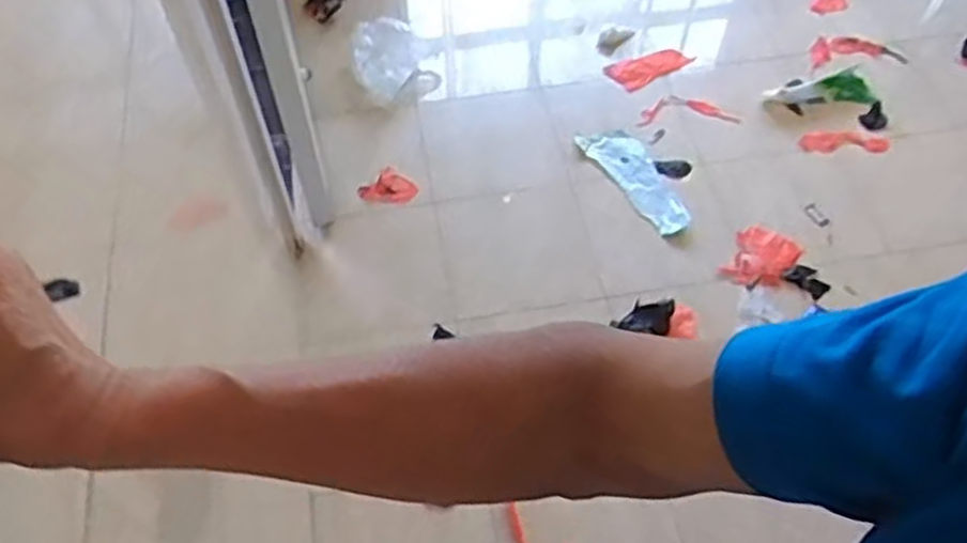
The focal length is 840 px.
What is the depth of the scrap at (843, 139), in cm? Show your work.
Endpoints: (798, 142), (890, 142)
Real size ≈ 17.7 cm
Size in the image = 890 − 798 = 92 px
Distance from the camera = focal length × real size ÷ size in the image = 840 × 17.7 ÷ 92 = 161.6 cm
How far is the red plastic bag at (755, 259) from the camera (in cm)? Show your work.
Endpoints: (737, 233), (796, 264)
Real size ≈ 12.6 cm
Size in the image = √((796 − 737)² + (264 − 233)²) = 67 px
Distance from the camera = focal length × real size ÷ size in the image = 840 × 12.6 ÷ 67 = 158.0 cm
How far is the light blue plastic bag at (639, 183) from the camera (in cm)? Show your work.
Endpoints: (594, 133), (684, 229)
Real size ≈ 27.3 cm
Size in the image = √((684 − 594)² + (229 − 133)²) = 132 px
Distance from the camera = focal length × real size ÷ size in the image = 840 × 27.3 ÷ 132 = 173.7 cm
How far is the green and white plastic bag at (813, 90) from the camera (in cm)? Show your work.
Endpoints: (762, 98), (870, 85)
Real size ≈ 21.8 cm
Size in the image = √((870 − 762)² + (98 − 85)²) = 109 px
Distance from the camera = focal length × real size ÷ size in the image = 840 × 21.8 ÷ 109 = 168.0 cm
